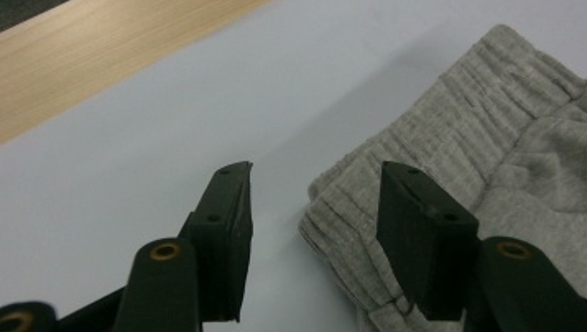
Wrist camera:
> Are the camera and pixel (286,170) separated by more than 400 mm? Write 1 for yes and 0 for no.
0
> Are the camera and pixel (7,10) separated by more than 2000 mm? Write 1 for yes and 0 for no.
0
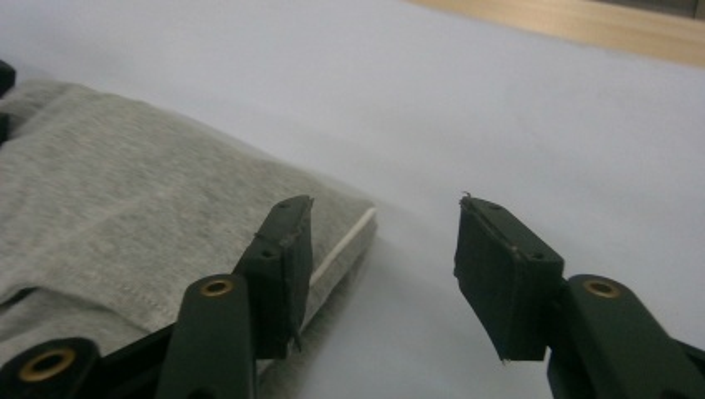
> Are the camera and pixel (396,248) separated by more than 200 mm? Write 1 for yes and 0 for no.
0
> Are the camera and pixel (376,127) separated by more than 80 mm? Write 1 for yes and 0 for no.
1
